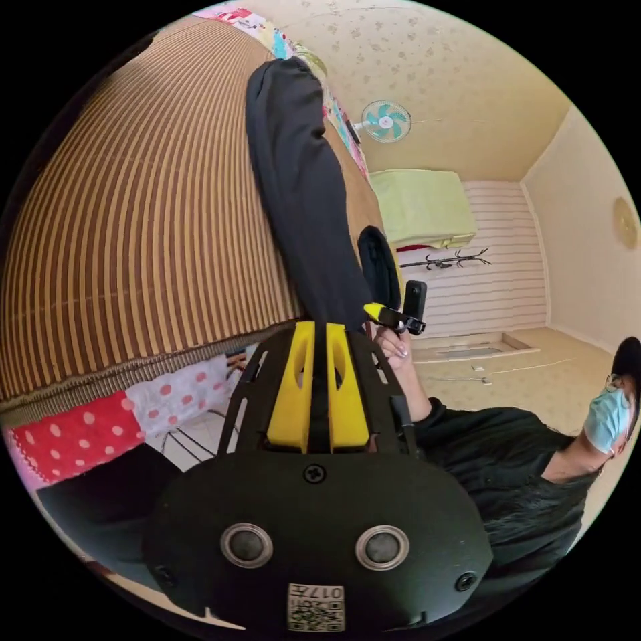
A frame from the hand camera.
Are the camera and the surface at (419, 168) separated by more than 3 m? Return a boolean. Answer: false
